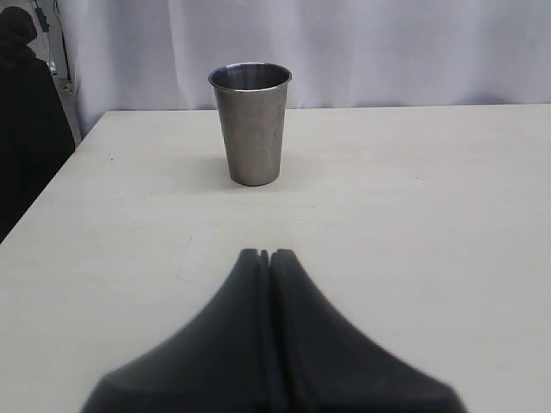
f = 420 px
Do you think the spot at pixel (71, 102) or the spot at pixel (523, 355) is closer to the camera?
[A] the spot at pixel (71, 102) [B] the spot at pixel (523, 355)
B

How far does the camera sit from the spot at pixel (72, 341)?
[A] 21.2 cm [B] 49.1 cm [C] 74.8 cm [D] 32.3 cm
D

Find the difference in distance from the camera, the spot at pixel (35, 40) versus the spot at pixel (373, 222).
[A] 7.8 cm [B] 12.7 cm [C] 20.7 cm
B

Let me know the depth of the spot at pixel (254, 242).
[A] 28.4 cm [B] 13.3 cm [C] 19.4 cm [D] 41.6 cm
D

